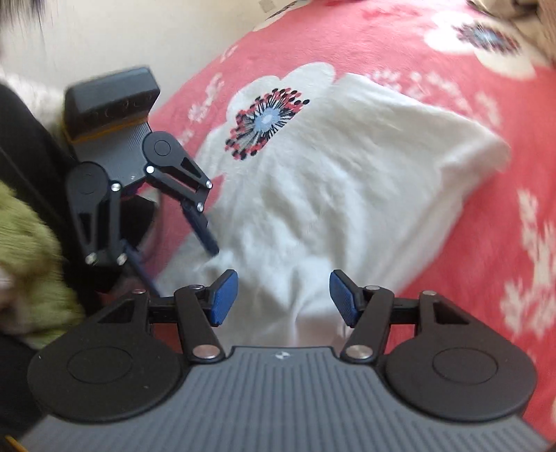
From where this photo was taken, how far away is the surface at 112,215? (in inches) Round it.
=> It's about 7 in away.
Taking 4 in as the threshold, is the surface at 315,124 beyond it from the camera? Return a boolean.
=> true
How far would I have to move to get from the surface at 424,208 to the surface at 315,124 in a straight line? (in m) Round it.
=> I get 0.13 m.
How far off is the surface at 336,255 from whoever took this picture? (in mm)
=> It's about 198 mm away.
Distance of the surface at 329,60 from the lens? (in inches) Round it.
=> The camera is 14 in from the surface at 329,60.
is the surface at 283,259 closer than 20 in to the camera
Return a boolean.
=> true
